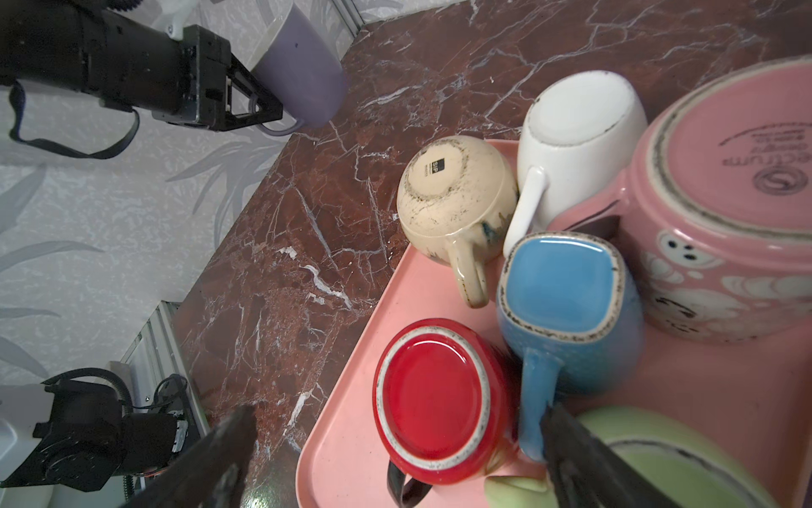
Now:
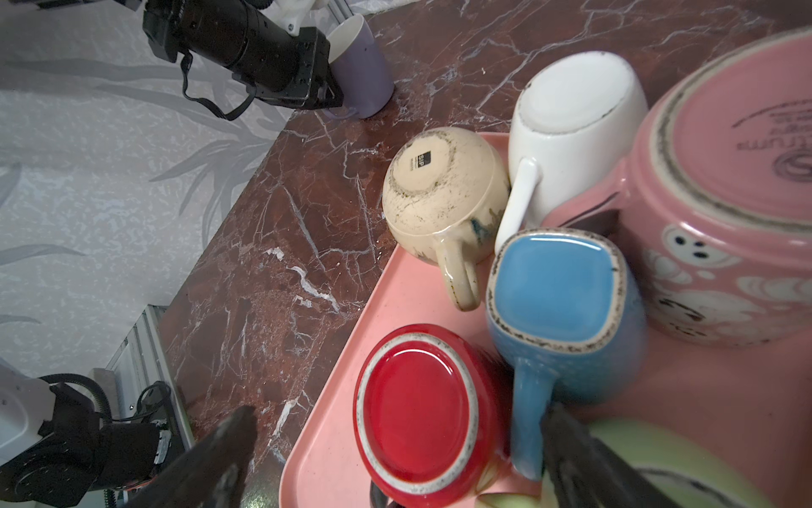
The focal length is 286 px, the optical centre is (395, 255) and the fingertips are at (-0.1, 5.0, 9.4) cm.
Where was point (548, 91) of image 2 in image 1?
[556, 107]
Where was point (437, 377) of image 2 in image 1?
[452, 366]
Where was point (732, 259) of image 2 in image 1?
[717, 261]
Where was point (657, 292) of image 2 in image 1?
[654, 291]
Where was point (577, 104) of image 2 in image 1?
[581, 119]
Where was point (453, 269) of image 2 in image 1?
[464, 268]
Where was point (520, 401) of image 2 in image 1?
[528, 387]
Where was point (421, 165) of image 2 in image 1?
[435, 171]
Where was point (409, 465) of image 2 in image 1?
[426, 444]
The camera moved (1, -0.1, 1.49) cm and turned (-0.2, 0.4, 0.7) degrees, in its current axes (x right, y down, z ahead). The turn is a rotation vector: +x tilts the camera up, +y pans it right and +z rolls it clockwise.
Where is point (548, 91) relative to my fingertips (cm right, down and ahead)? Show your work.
Same point in image 1: (556, 107)
Lens distortion: small
Corrected for the turn = (556, 107) rotated by (0.2, -0.4, -0.7) degrees = (552, 104)
Parallax in y = 104 - 91 = 13 px
Pixels from centre = 104 - 255 = -151 px
Depth = (focal length * move down - pixels from centre * move ahead) / parallax = (286 * (-0.1) - (-151) * 1.49) / 13 = (-28.6 - (-224.99)) / 13 = 196.39 / 13 = 15.1 cm
Right of the camera ~ 8.1 cm
Down from the camera ~ -8.1 cm
From the fingertips = (right, down, depth) - fingertips = (8.1, -8.1, 15.1) - (-0.1, 5.0, 9.4) = (8.2, -13.1, 5.7) cm
Between the fingers? no
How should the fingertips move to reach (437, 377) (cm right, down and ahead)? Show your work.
Same point in image 1: (452, 366)
Lens distortion: small
Corrected for the turn = (452, 366) rotated by (0.2, -0.4, -0.7) degrees = (451, 364)
Parallax in x = 451 - 437 = 14 px
Pixels from centre = 451 - 395 = 56 px
Depth = (focal length * move right - pixels from centre * move ahead) / parallax = (286 * 1 - 56 * 1.49) / 14 = (286 - 83.44) / 14 = 202.56 / 14 = 14.5 cm
Right of the camera ~ 2.1 cm
Down from the camera ~ 5.8 cm
From the fingertips = (right, down, depth) - fingertips = (2.1, 5.8, 14.5) - (-0.1, 5.0, 9.4) = (2.2, 0.8, 5.1) cm
Between the fingers? no
